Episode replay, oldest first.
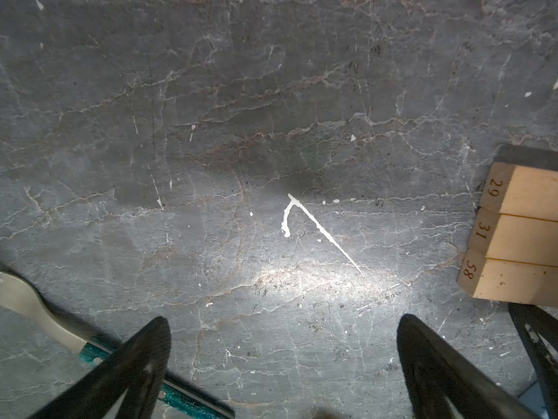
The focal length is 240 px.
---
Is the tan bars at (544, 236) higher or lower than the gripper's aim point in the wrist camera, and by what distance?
Up: 1.1 centimeters
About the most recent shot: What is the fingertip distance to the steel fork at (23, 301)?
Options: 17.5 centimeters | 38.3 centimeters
17.5 centimeters
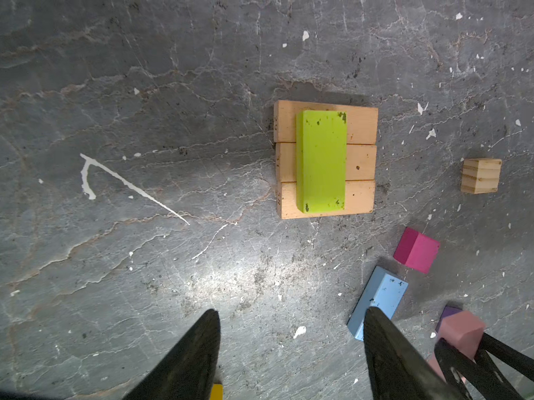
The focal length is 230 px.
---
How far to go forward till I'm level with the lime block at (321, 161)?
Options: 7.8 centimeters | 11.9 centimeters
7.8 centimeters
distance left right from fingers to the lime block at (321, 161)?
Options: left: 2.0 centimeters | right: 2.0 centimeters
right: 2.0 centimeters
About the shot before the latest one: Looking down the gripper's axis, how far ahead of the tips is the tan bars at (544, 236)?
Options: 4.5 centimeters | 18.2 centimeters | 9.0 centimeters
4.5 centimeters
